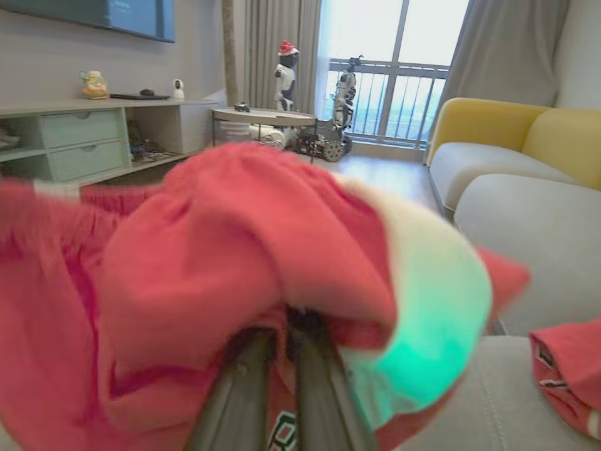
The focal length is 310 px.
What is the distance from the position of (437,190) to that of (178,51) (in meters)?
2.22

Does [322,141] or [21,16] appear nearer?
[21,16]

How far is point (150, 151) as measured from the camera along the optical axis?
1966mm

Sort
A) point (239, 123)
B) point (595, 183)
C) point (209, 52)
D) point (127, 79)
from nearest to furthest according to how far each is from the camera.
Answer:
point (595, 183), point (127, 79), point (239, 123), point (209, 52)

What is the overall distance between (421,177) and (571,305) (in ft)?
7.53

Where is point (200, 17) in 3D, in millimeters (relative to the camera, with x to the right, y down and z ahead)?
(-859, -1796, 2595)

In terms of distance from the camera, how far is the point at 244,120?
2.08m

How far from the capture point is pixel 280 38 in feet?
10.72

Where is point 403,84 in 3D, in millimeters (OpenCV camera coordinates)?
(1116, -1529, 3441)

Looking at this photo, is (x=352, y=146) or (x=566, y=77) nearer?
(x=566, y=77)

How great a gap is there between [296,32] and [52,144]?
278.6 centimetres

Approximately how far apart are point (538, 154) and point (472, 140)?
499 mm

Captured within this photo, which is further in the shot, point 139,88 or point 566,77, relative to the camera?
point 566,77

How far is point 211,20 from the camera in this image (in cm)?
273.5

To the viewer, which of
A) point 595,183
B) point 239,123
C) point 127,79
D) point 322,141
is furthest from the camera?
point 322,141

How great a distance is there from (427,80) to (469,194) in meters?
2.41

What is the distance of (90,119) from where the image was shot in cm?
139.4

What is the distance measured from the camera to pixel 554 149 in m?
1.93

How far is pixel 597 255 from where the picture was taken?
0.69 meters

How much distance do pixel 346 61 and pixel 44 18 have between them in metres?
2.78

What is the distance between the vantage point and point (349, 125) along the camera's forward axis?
334.4cm

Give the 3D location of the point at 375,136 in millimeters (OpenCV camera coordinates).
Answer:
(874, -1047, 3712)

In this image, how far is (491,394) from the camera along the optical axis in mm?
355
